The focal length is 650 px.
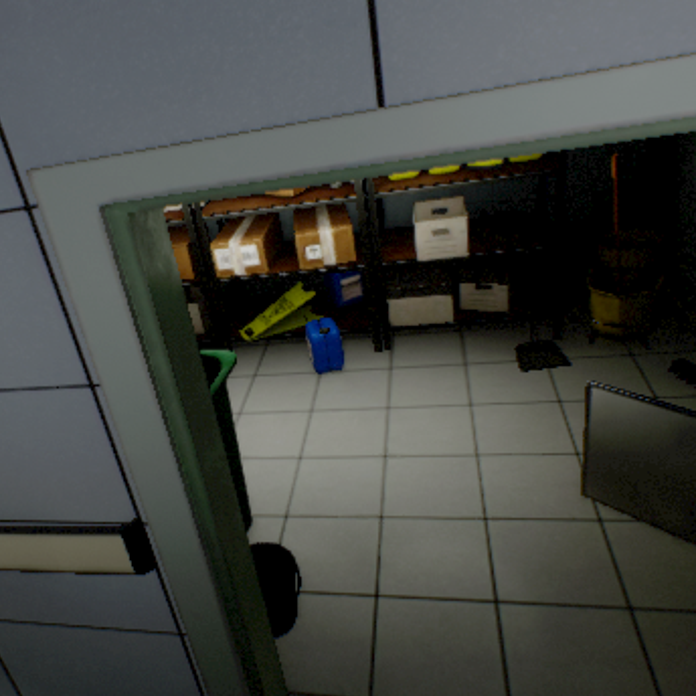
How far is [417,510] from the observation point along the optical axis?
344cm

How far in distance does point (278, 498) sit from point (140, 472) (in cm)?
195

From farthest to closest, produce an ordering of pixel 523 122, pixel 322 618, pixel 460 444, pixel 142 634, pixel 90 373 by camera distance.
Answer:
pixel 460 444 > pixel 322 618 > pixel 142 634 > pixel 90 373 > pixel 523 122

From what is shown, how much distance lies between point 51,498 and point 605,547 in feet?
7.99

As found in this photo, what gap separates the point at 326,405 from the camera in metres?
4.38

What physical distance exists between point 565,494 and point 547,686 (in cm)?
108

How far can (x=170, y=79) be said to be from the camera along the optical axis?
125cm

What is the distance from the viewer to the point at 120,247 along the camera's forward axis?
1428 millimetres

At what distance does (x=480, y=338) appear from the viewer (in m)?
4.95

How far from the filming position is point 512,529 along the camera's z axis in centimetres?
328

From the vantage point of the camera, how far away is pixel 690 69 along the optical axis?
118cm

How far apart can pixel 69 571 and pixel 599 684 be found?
1956 millimetres

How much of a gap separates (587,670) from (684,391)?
80.7 inches

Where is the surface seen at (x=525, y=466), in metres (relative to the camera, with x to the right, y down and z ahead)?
(0.90, 0.63, 3.67)

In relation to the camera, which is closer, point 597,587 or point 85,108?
point 85,108

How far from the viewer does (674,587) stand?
115 inches

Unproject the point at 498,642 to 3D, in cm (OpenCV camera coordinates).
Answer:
(57, 118, 274)

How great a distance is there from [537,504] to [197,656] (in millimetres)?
1935

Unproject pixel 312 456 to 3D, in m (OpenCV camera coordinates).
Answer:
(-0.24, 0.65, 3.91)

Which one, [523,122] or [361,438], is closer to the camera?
[523,122]

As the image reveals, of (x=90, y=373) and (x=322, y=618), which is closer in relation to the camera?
(x=90, y=373)

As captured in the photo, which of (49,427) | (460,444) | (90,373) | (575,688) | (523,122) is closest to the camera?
(523,122)

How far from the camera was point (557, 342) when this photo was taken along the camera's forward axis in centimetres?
477
